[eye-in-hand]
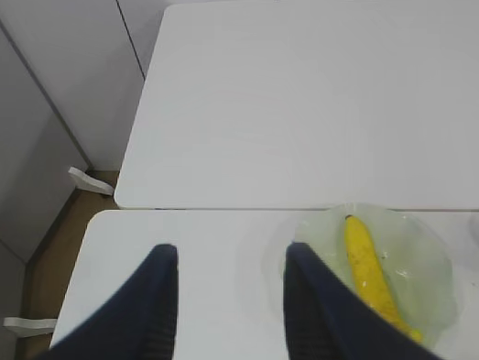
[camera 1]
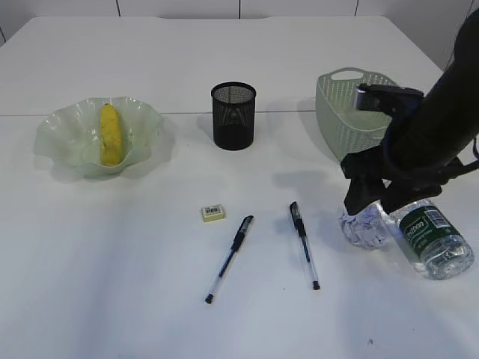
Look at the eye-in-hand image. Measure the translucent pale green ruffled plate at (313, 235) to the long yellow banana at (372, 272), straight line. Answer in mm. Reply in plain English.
From the translucent pale green ruffled plate at (313, 235) to the long yellow banana at (372, 272) it is 90 mm.
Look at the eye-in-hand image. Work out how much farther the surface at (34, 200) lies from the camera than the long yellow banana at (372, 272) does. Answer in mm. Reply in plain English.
The difference in camera distance, the surface at (34, 200) minus the long yellow banana at (372, 272), is 800 mm.
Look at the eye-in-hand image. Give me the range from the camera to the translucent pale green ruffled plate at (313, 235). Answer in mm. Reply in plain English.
From the lens, the translucent pale green ruffled plate at (313, 235) is about 646 mm away.
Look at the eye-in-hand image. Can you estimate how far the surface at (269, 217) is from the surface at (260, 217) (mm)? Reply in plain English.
A string stretched from the surface at (260, 217) to the surface at (269, 217) would measure 14 mm.
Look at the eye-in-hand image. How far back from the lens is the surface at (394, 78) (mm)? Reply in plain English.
The scene depth at the surface at (394, 78) is 867 mm.
